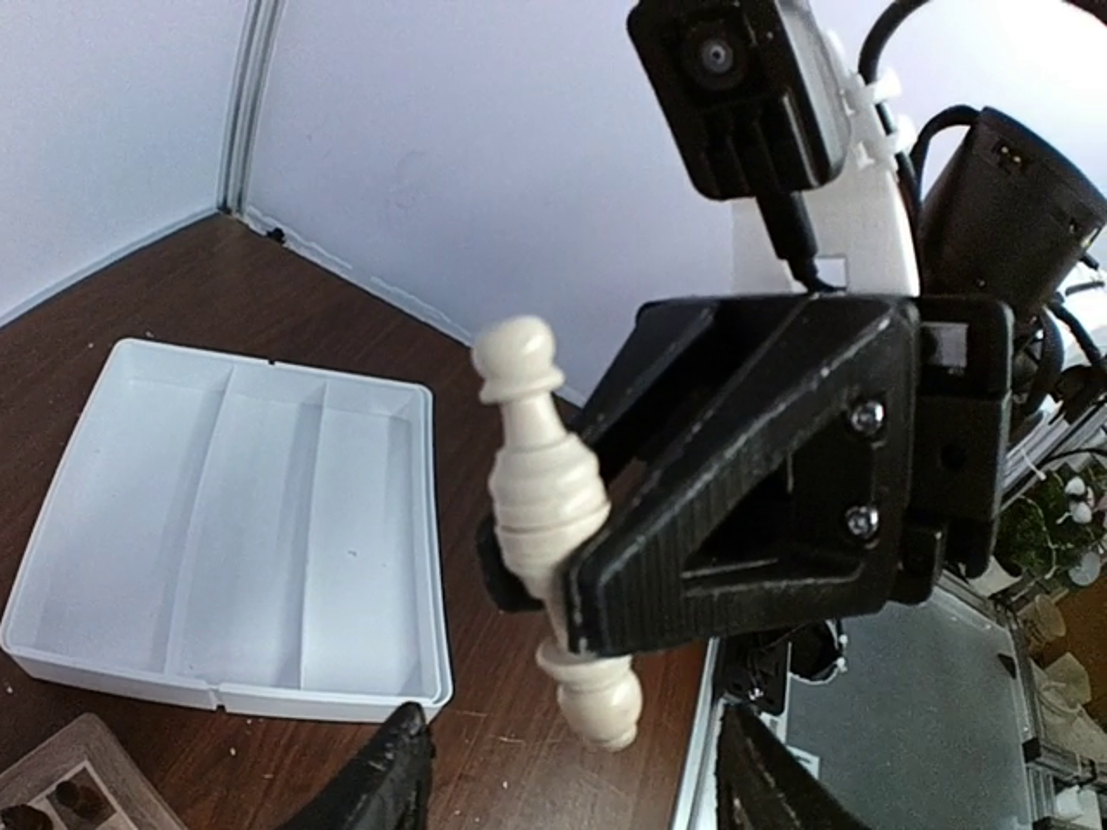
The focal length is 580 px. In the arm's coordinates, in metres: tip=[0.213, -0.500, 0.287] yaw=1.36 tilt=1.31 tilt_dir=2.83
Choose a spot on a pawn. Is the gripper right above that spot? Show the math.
Pawn: at (547, 488)
Spot straight below the gripper: (575, 733)
Offset right in the picture ≈ -0.021 m
Offset up in the picture ≈ 0.015 m
Picture right, in the arm's axes = (cos(yaw), sin(yaw)) = (cos(1.36), sin(1.36)) = (0.209, 0.978)
Picture up, in the arm's axes = (-sin(yaw), cos(yaw)) = (-0.978, 0.209)
Move = offset right * picture right + offset up * picture up = -0.021 * (0.209, 0.978) + 0.015 * (-0.978, 0.209) = (-0.019, -0.017) m
Target = tip + move = (0.213, -0.500) + (-0.019, -0.017) = (0.194, -0.517) m
Length of the move = sqrt((-0.019)^2 + (-0.017)^2) = 0.025 m
Lined up (within 0.02 m)? 0.025 >= 0.02, so no
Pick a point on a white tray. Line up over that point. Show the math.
White tray: at (232, 552)
Spot straight below the gripper: (575, 733)
Offset right in the picture ≈ -0.146 m
Offset up in the picture ≈ 0.172 m
Picture right, in the arm's axes = (cos(yaw), sin(yaw)) = (cos(1.36), sin(1.36)) = (0.209, 0.978)
Picture up, in the arm's axes = (-sin(yaw), cos(yaw)) = (-0.978, 0.209)
Move = offset right * picture right + offset up * picture up = -0.146 * (0.209, 0.978) + 0.172 * (-0.978, 0.209) = (-0.199, -0.107) m
Target = tip + move = (0.213, -0.500) + (-0.199, -0.107) = (0.014, -0.607) m
Length of the move = sqrt((-0.199)^2 + (-0.107)^2) = 0.226 m
Lined up already (within 0.02 m)? 0.226 >= 0.02, so no
